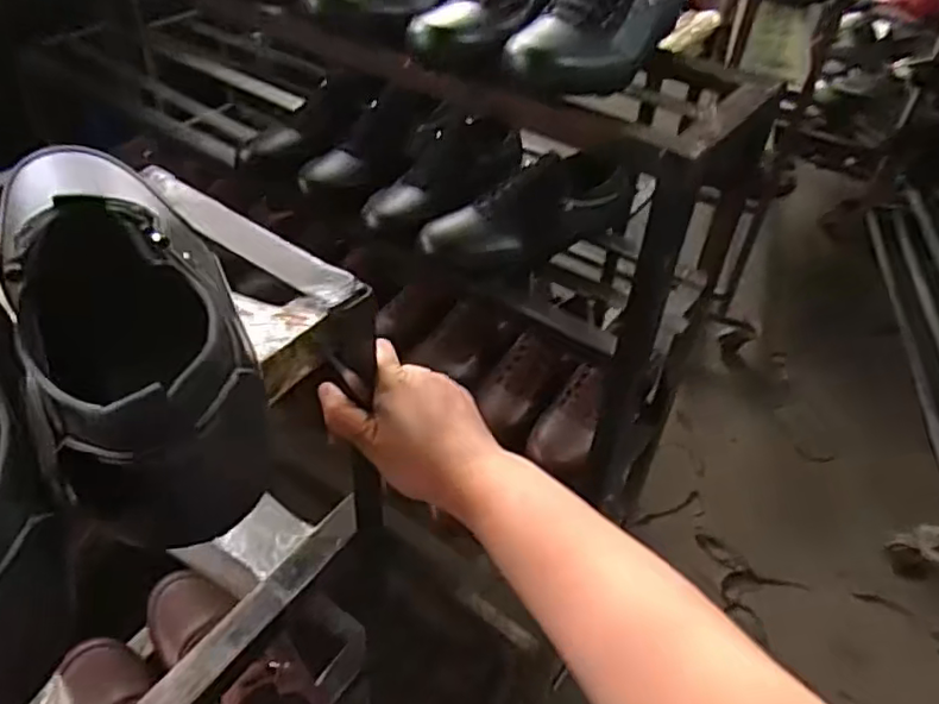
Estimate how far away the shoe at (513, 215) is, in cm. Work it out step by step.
Opposite edges: (440, 261), (624, 168)
Actual size across the view: about 23.6 cm
Size in pixels = sqrt((624 - 440)^2 + (261 - 168)^2) = 206 px
Focal length: about 710 px
Depth = focal length * actual size / size in pixels = 710 * 23.6 / 206 = 81.3 cm
